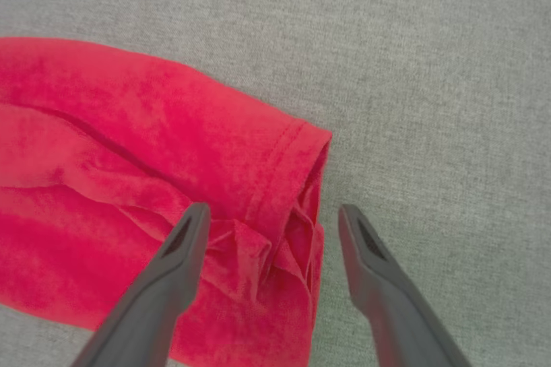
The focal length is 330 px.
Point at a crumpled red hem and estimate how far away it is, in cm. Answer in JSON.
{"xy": [304, 182], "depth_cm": 12.6}
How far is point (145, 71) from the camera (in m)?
0.14
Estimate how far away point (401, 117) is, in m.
0.16
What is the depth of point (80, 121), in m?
0.14
